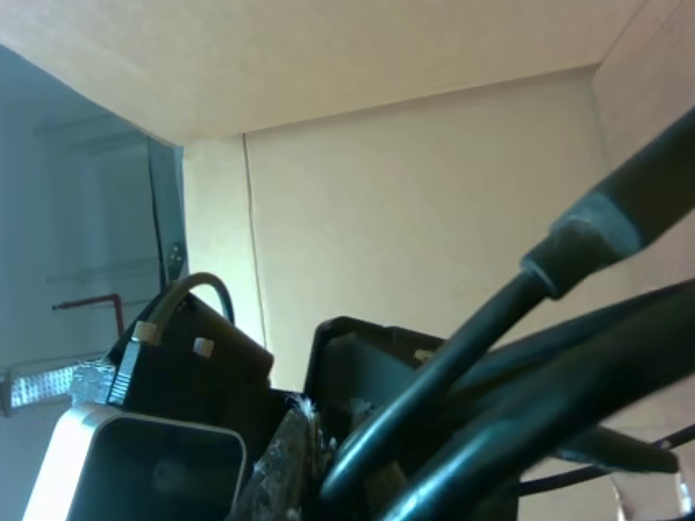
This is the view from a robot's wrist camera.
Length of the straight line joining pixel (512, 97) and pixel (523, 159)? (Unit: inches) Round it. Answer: 5 in.
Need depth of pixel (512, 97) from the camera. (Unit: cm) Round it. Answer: 98 cm.
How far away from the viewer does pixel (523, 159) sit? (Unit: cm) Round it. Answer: 97 cm.
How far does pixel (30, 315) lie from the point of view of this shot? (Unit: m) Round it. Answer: 2.56 m.
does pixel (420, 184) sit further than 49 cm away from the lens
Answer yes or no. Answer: Yes.
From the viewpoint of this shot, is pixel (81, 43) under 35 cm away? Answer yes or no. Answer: No.
